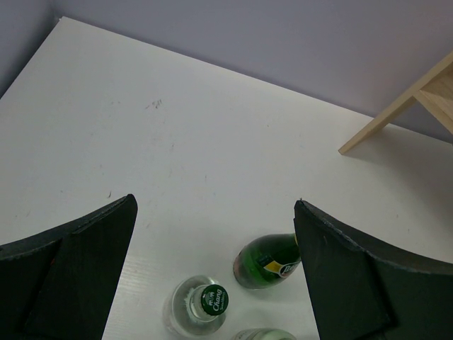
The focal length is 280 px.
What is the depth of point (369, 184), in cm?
63.2
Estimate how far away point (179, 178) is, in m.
0.493
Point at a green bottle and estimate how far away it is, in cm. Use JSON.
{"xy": [267, 260], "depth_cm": 35.0}
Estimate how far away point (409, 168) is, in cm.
70.5
